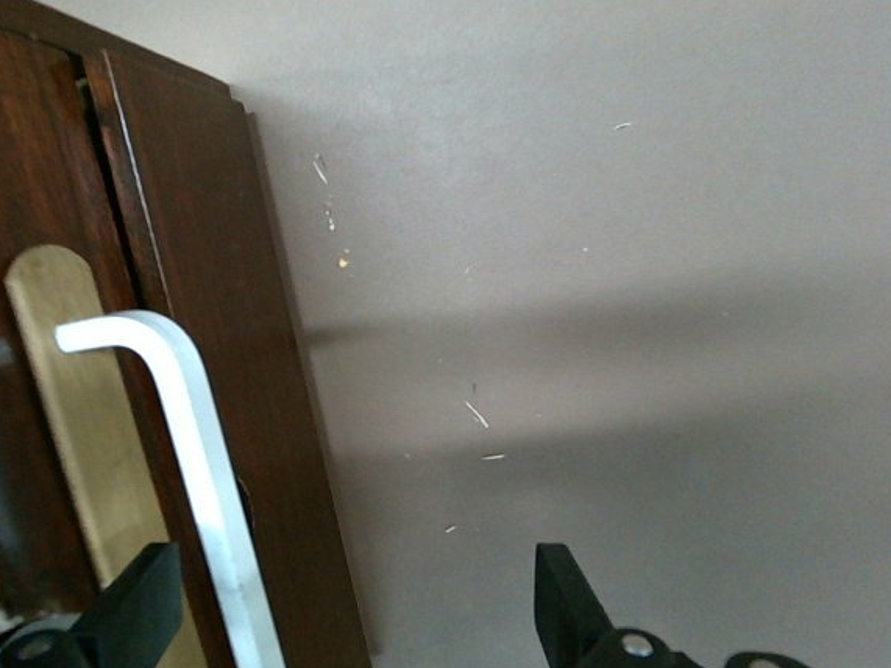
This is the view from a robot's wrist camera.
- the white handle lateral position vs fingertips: Left: 0.052 m
